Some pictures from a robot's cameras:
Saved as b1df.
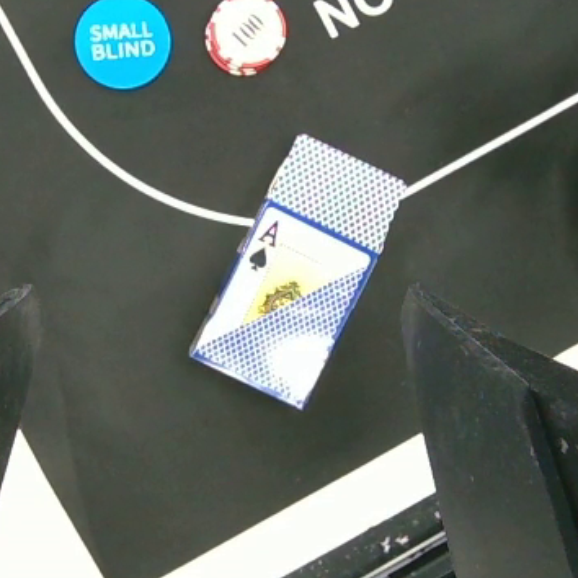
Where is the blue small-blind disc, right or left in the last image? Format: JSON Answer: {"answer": "left"}
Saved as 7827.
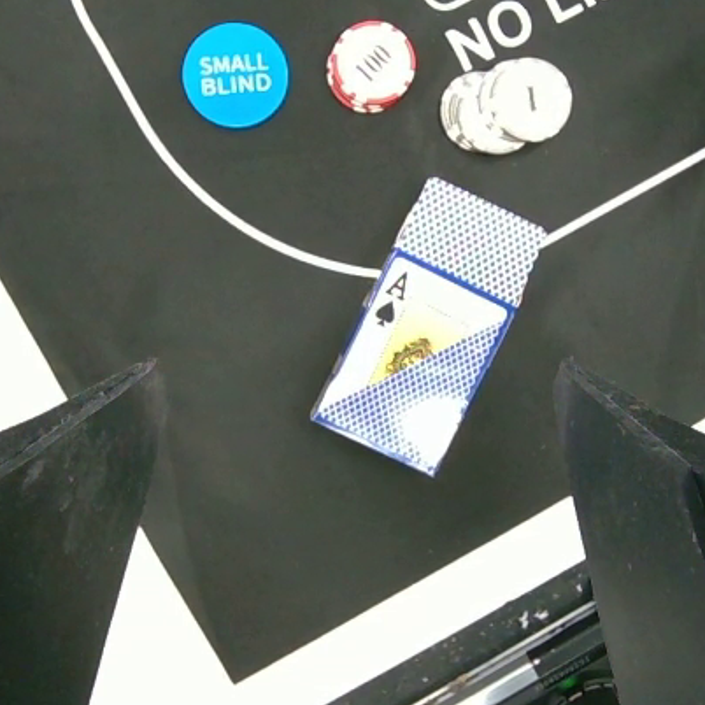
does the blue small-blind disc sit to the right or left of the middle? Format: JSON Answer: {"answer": "left"}
